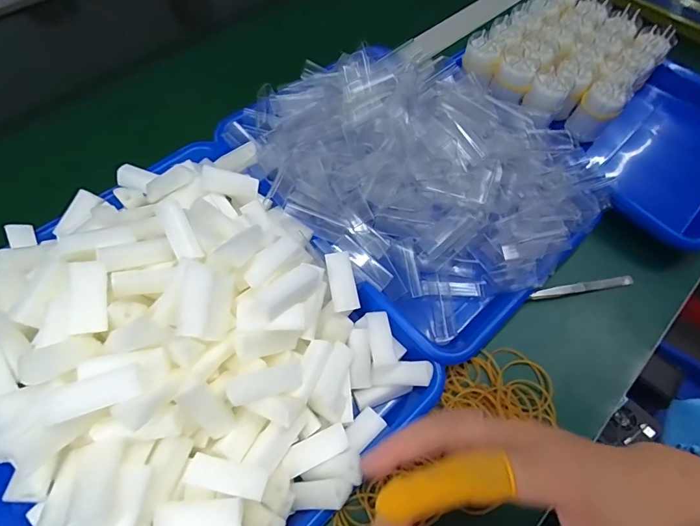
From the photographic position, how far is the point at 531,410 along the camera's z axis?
1.052ft

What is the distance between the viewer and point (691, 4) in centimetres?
62.7

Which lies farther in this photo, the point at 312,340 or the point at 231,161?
the point at 231,161

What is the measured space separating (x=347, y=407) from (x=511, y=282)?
0.190m

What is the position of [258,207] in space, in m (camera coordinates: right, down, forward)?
(-0.078, -0.048, 0.348)

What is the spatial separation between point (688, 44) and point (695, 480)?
79.0 centimetres

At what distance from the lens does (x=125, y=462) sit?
9.03 inches

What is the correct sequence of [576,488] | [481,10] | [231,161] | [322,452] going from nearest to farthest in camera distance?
[576,488], [322,452], [231,161], [481,10]

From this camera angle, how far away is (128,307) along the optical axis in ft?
0.871

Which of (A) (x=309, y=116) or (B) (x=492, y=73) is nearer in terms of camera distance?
(A) (x=309, y=116)

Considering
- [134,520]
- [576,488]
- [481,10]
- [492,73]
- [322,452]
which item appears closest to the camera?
[576,488]

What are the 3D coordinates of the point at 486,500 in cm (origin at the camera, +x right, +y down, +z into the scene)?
(6.1, 10.6, 17.9)

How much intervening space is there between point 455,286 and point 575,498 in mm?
214

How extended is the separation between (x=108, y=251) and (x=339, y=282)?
0.535 ft

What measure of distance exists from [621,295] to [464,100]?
0.246 meters

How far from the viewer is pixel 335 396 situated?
0.285 meters

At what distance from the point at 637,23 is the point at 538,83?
0.656 feet

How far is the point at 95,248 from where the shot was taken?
0.281 meters

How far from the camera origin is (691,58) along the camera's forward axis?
0.687m

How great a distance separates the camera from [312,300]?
11.62 inches

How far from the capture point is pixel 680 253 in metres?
0.386

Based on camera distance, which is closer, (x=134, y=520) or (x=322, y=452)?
(x=134, y=520)

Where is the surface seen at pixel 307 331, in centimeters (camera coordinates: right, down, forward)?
(-3.1, 5.0, 30.0)
